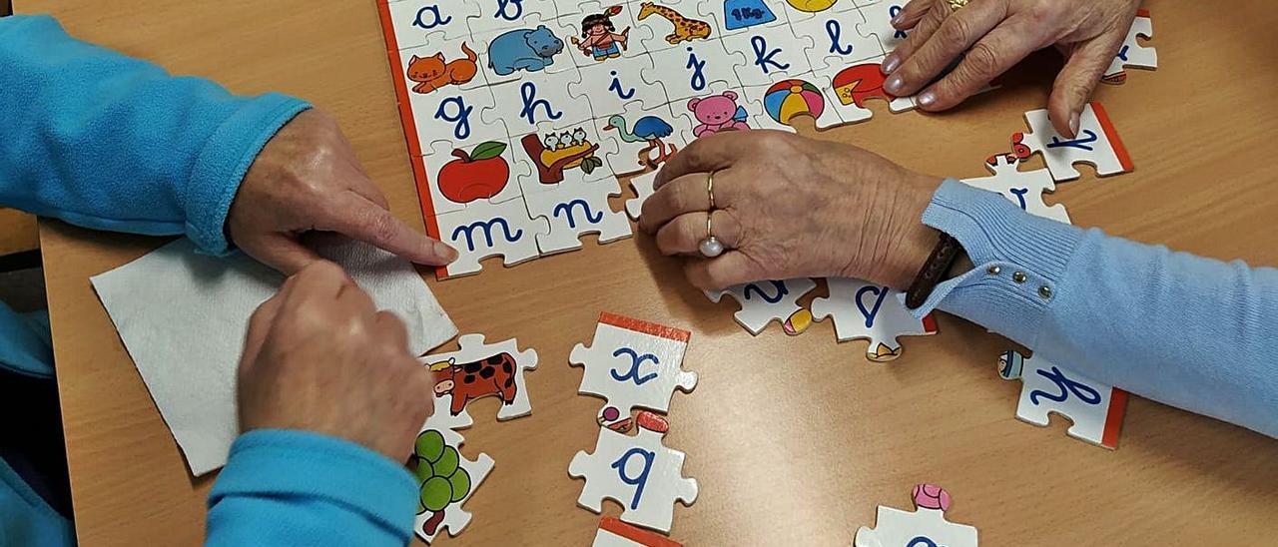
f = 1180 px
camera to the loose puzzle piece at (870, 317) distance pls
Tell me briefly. 23.9 inches, roughly.
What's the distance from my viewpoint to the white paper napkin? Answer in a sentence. Its depth is about 23.3 inches.
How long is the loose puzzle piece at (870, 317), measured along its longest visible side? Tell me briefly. Looks like 2.4 inches.
